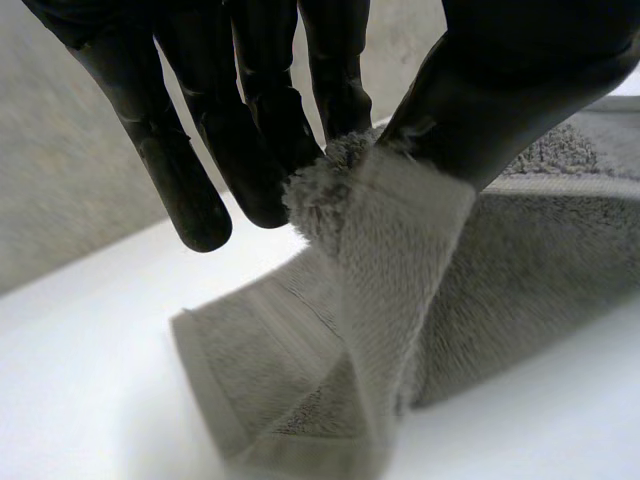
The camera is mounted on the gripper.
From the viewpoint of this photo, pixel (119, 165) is 61.8 cm away.
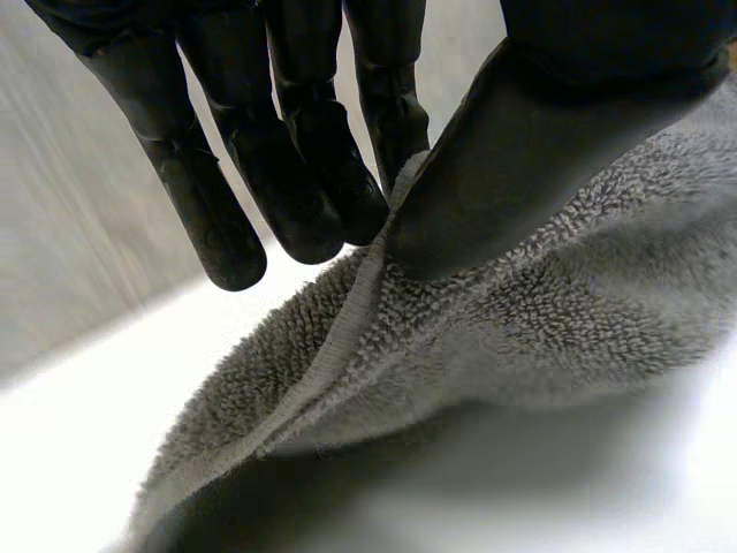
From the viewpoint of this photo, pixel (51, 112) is 53.2 cm away.
